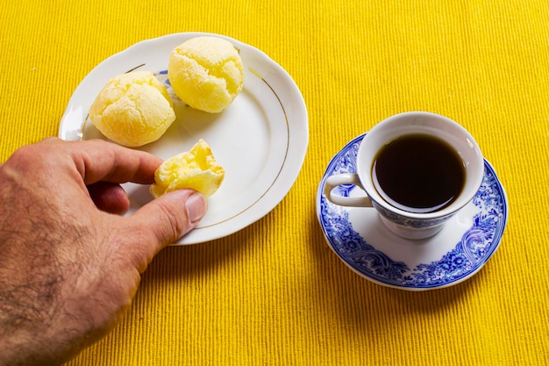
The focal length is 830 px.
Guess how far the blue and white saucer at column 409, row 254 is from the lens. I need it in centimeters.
56.3
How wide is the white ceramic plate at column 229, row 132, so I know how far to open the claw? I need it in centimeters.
17.6
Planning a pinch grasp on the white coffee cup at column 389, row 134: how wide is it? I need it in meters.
0.082
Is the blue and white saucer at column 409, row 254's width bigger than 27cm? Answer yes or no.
No
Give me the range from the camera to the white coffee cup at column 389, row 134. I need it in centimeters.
55.2
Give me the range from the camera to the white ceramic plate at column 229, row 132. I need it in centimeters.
62.9
